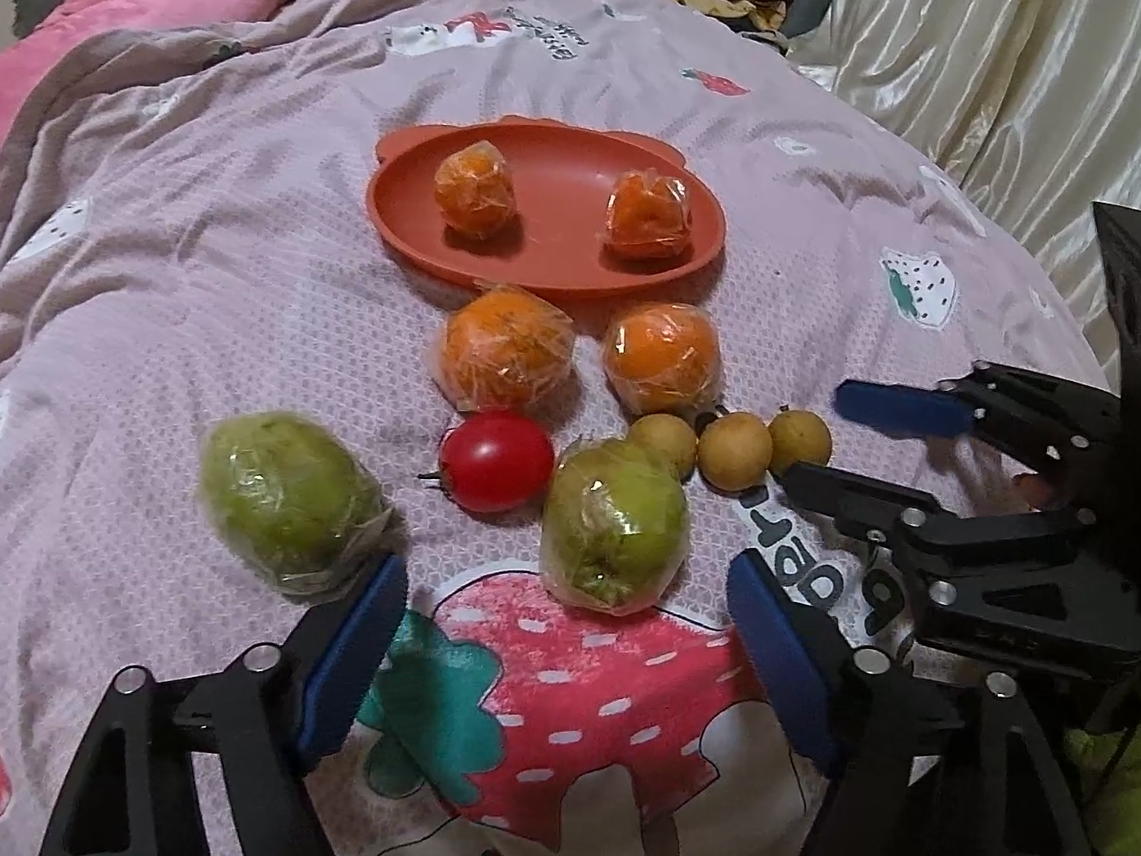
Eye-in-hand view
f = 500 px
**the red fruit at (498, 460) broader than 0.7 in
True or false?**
True.

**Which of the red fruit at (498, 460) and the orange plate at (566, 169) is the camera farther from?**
orange plate

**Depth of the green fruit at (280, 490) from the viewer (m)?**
0.10

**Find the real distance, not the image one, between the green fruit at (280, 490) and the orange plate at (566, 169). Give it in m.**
0.21

